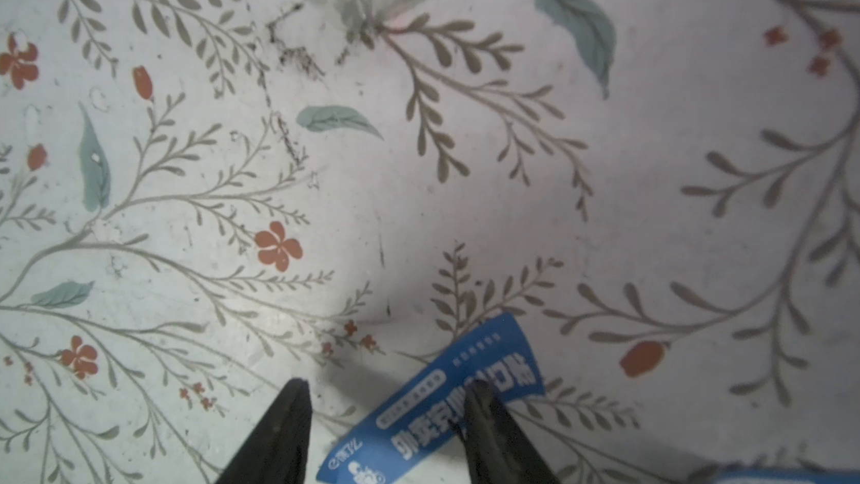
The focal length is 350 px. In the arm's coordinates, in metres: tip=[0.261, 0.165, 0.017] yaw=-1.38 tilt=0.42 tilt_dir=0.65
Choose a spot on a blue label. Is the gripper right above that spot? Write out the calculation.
Blue label: at (425, 416)
Spot straight below the gripper: (393, 386)
Error right in the image ≈ 0.010 m
Error up in the image ≈ -0.007 m
Image right, in the arm's axes = (cos(yaw), sin(yaw)) = (cos(-1.38), sin(-1.38)) = (0.190, -0.982)
Image up, in the arm's axes = (-sin(yaw), cos(yaw)) = (0.982, 0.190)
Move = error right × image right + error up × image up = 0.010 × (0.190, -0.982) + (-0.007) × (0.982, 0.190) = (-0.005, -0.011) m
Target = tip + move = (0.261, 0.165) + (-0.005, -0.011) = (0.256, 0.154) m
Length of the move = √((-0.005)² + (-0.011)²) = 0.012 m
Lined up (within 0.02 m)? 0.012 < 0.02, so yes
